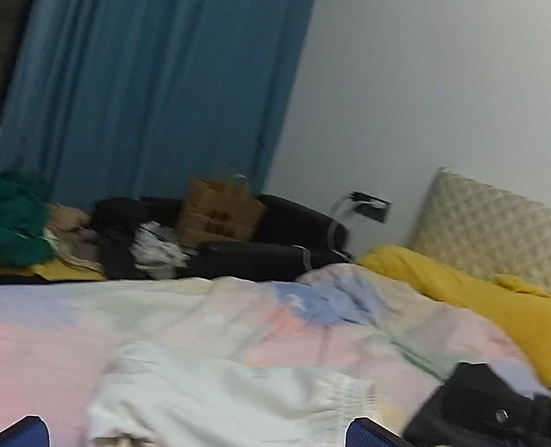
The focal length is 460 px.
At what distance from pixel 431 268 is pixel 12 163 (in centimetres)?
161.9

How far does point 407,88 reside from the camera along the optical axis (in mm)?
1982

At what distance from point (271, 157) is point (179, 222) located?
0.703m

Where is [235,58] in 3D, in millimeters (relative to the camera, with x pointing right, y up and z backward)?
(-173, 834, -2251)

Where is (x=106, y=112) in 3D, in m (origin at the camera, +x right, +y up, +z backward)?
(-0.703, 0.504, -1.896)

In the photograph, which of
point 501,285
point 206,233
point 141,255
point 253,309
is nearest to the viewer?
point 253,309

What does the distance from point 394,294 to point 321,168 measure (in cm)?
114.4

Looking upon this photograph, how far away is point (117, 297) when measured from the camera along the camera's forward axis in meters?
0.845

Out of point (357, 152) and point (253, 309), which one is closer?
point (253, 309)

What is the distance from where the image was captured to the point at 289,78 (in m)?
2.500

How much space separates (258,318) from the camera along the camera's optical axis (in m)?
1.005

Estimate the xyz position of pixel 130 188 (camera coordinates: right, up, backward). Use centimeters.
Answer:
(-65.7, 17.2, -207.9)

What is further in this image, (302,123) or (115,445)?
(302,123)

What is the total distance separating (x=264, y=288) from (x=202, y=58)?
137.5 centimetres

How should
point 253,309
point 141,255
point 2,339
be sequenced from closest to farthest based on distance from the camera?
1. point 2,339
2. point 253,309
3. point 141,255

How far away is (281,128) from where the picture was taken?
2.553 m

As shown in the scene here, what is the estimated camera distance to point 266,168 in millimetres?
2595

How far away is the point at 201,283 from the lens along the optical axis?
1.049 meters

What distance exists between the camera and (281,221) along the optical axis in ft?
7.218

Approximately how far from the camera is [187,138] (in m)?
2.212

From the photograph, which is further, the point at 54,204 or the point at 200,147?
the point at 200,147

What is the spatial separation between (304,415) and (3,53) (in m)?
1.937

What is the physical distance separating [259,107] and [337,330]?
5.349 feet
